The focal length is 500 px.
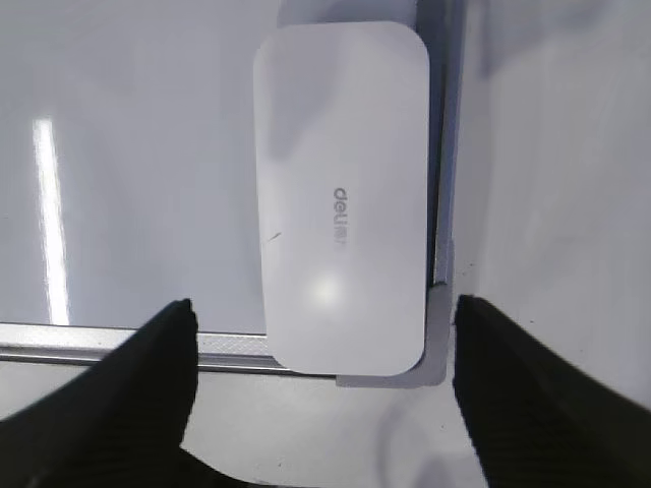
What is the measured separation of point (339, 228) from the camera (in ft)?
0.605

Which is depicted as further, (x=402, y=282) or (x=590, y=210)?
(x=590, y=210)

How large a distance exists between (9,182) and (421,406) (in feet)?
0.722

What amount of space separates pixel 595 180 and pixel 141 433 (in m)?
0.200

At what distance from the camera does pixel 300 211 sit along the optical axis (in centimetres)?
18.5

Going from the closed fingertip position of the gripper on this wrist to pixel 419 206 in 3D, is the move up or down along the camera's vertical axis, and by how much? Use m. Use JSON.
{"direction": "up", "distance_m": 0.032}

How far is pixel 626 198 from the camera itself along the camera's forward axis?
0.214 metres

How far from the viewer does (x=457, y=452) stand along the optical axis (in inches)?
9.80

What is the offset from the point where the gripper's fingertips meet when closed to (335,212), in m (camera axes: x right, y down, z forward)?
(0.004, -0.030, 0.062)

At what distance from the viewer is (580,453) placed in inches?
2.61

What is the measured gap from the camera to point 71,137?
223mm

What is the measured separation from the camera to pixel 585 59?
203 millimetres

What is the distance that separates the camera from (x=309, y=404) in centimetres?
24.8

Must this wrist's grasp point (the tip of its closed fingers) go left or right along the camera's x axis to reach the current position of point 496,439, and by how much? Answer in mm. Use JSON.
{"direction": "right", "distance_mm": 34}

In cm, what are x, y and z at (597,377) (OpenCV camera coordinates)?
(12.6, 7.1, 23.4)

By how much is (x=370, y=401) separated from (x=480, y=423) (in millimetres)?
148

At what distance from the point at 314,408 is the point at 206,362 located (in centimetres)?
5.9

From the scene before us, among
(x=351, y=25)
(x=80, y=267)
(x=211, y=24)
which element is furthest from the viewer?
(x=80, y=267)

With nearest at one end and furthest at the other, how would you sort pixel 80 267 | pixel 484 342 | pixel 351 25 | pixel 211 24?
pixel 484 342, pixel 351 25, pixel 211 24, pixel 80 267

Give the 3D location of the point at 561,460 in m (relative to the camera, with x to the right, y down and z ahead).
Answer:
(0.033, 0.033, 0.071)

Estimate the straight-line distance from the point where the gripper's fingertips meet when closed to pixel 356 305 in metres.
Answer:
0.071

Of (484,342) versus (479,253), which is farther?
(479,253)

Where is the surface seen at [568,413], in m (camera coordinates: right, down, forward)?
(0.035, 0.027, 0.073)

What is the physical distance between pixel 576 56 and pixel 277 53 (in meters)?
0.121

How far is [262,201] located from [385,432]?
5.45 inches

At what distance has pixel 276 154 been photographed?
0.600 feet

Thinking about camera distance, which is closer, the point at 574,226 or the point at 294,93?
the point at 294,93
